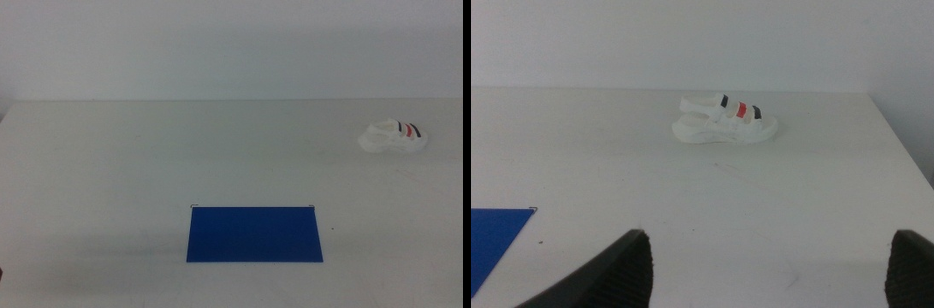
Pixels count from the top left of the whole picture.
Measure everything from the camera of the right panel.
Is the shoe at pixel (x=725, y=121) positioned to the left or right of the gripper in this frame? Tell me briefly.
left

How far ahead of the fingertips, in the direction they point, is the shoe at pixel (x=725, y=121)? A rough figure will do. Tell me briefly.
Roughly 36 cm.

